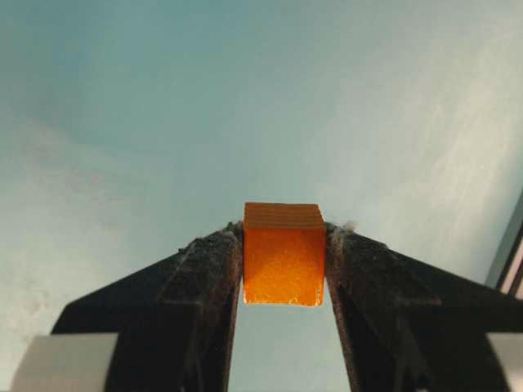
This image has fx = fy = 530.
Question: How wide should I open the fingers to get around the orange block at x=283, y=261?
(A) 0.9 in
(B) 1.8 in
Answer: A

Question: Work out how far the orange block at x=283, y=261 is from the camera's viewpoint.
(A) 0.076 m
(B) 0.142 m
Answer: B

